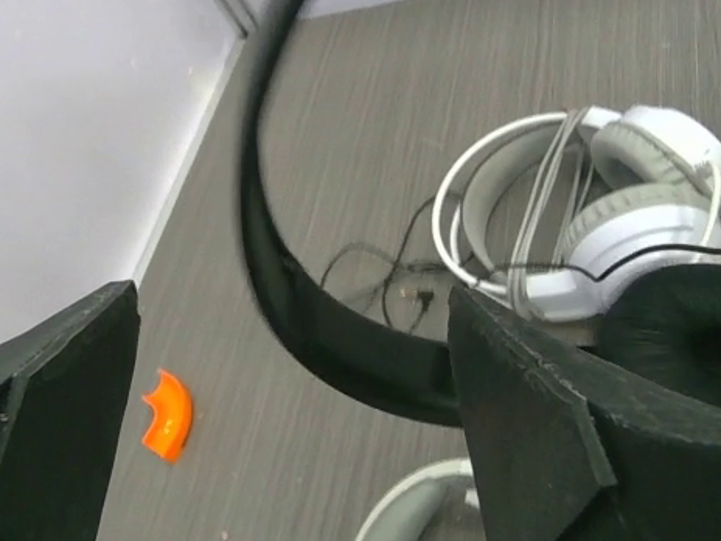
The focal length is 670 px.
left or right of the gripper, the white over-ear headphones located at 667,168? right
how far ahead of the gripper tips is the white over-ear headphones located at 667,168 along its axis
Measure in m. 0.231
